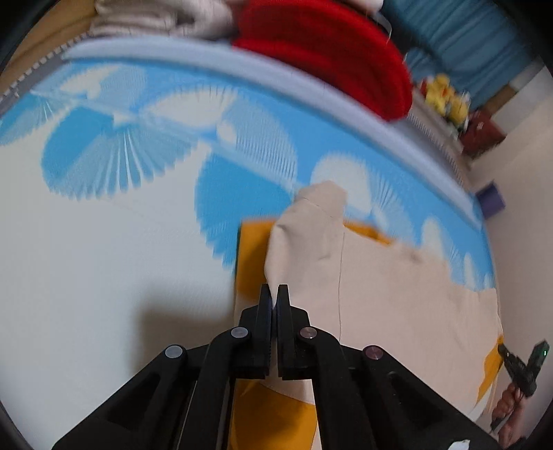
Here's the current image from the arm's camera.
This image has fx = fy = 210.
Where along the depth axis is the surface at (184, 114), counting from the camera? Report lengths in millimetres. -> Close to 272 mm.
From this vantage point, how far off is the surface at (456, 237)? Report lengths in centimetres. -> It's 52.4 cm away.
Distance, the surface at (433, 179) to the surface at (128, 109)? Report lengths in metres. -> Approximately 0.862 m.
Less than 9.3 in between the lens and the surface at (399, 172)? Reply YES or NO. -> NO.
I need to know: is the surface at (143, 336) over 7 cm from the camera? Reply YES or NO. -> YES.
